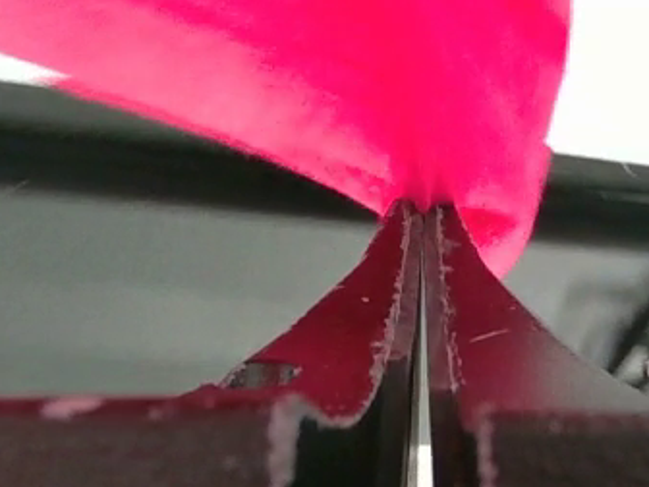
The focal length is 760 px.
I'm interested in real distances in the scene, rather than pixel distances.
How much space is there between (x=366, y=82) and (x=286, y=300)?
64mm

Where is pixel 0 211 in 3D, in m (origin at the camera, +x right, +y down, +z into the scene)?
(-0.077, -0.008, 0.191)

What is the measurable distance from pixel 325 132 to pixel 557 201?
6.6 cm

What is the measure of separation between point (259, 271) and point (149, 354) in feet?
0.151

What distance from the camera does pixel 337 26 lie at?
0.580ft

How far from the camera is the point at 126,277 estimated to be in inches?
8.12

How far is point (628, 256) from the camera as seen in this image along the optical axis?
0.198 meters

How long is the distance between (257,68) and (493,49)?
0.057 meters

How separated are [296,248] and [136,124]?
5.1 centimetres

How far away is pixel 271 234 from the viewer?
197 millimetres

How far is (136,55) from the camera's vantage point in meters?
0.186

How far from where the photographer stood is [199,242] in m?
0.201

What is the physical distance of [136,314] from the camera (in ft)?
0.705

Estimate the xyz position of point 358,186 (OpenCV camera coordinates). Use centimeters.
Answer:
(0.9, -1.4, 18.6)

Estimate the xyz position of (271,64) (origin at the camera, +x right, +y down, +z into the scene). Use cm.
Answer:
(-1.2, -4.3, 18.4)

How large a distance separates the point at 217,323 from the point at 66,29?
0.085 m

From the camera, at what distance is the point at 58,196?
0.189m

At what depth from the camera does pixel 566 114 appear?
182 mm
